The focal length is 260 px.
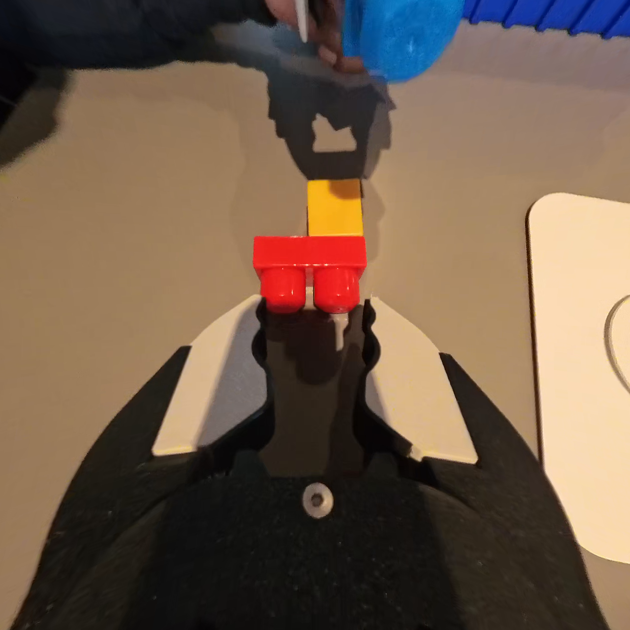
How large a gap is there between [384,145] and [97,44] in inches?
9.45

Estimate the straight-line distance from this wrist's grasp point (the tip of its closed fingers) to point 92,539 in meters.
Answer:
0.116

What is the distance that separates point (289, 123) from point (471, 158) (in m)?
0.149

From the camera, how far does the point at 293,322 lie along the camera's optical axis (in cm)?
16.9

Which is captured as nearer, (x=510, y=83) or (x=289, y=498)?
(x=289, y=498)

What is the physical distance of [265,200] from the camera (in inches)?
7.65

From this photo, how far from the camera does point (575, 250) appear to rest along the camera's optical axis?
18.5 centimetres

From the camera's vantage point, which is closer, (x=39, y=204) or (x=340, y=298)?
(x=340, y=298)

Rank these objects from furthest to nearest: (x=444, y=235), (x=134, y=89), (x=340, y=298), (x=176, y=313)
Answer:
(x=134, y=89) > (x=444, y=235) > (x=176, y=313) > (x=340, y=298)

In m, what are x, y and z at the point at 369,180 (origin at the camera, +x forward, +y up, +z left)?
(0.202, 0.103, -0.041)

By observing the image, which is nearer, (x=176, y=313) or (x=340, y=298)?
(x=340, y=298)

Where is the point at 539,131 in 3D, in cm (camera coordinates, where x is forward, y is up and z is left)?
(22.1, 15.3, -18.8)

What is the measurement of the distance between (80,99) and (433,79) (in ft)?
0.984

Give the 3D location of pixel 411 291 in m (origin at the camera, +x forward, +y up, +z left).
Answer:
(0.177, 0.016, -0.064)

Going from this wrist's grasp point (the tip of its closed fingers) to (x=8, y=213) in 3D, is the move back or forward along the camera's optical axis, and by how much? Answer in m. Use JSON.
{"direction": "forward", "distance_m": 0.040}

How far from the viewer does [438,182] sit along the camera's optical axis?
0.203 meters

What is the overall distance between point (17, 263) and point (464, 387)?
265 millimetres

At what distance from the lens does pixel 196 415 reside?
0.069m

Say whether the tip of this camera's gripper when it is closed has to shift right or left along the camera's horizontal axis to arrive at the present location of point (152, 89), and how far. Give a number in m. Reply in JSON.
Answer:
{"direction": "left", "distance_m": 0.138}

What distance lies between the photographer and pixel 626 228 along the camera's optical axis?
0.191 meters

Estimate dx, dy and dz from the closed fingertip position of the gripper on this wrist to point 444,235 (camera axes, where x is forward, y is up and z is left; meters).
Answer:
(0.045, 0.049, -0.092)

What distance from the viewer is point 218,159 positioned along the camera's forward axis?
0.204 m

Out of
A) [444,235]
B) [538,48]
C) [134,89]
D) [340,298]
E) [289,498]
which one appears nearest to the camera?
[289,498]

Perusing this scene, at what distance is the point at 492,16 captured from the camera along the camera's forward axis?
25.6 centimetres

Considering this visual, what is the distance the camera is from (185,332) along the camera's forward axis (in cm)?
16.4

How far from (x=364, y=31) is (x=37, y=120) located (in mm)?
280

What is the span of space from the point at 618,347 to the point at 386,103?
0.245 meters
